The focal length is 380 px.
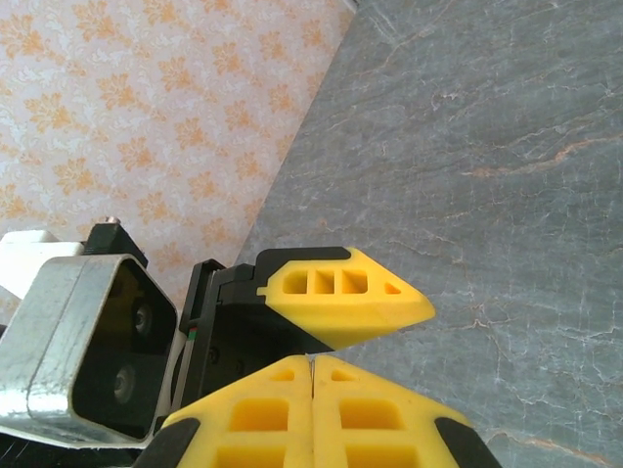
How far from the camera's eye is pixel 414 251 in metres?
0.44

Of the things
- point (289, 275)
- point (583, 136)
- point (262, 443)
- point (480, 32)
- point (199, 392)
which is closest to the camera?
point (262, 443)

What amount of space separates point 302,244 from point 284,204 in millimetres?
104

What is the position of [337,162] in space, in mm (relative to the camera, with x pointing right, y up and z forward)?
(41, 112, 594)

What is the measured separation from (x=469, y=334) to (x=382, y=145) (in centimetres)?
28.4

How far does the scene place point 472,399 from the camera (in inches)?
13.63

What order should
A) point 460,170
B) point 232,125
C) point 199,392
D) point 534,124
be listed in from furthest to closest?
1. point 232,125
2. point 460,170
3. point 534,124
4. point 199,392

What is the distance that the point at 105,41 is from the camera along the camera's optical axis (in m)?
0.55

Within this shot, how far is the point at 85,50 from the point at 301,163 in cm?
35.5

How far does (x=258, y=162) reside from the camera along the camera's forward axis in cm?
74.0

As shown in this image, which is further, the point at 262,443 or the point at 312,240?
the point at 312,240

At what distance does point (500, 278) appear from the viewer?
0.36 m

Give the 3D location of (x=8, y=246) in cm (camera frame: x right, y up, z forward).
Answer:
(-9.2, -0.4, 11.6)

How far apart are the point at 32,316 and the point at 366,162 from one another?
19.51 inches

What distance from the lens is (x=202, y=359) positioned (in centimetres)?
14.0

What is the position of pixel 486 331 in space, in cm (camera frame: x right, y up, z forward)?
(16.5, -9.2, 35.8)

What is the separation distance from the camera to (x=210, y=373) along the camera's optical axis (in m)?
0.14

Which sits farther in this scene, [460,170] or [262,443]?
[460,170]

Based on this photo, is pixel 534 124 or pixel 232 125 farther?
pixel 232 125

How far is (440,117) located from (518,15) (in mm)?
146

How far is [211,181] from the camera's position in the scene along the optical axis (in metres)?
0.70

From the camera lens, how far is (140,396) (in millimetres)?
116

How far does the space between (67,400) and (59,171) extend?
22.92 inches
